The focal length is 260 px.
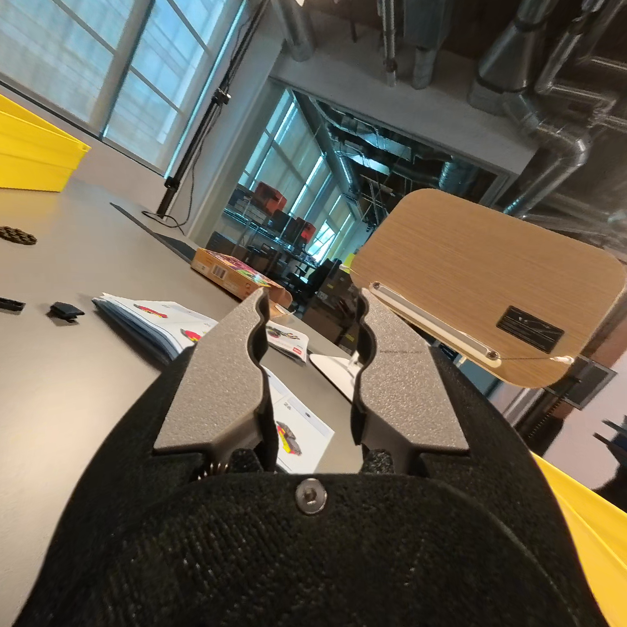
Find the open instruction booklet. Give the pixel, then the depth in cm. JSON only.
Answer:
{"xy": [152, 322], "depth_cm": 24.7}

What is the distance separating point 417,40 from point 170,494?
3.160 metres

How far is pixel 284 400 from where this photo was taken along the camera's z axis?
28.7 centimetres

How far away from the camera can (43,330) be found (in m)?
0.198

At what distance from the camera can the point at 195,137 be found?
825mm

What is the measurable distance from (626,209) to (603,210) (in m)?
0.480

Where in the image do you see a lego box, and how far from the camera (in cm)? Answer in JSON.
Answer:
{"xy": [234, 275], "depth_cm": 51.7}

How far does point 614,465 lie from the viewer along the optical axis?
2753 millimetres

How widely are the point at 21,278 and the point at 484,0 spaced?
3351 mm

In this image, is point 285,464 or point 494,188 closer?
point 285,464

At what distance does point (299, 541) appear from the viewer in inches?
1.74

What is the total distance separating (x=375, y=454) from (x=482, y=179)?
14.720ft

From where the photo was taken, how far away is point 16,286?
222mm

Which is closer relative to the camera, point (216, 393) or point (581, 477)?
point (216, 393)

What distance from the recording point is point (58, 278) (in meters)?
0.266

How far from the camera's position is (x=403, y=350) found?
0.091 metres

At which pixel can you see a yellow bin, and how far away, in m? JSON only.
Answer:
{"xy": [34, 159], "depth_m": 0.396}

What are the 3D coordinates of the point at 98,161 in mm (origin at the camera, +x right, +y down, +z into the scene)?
(-2041, -1440, 2497)

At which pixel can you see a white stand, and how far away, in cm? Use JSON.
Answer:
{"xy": [338, 372], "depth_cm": 46.6}

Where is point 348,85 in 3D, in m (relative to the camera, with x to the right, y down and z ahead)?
(0.371, -2.433, 2.806)

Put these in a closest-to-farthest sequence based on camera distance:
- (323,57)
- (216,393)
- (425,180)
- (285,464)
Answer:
(216,393)
(285,464)
(323,57)
(425,180)
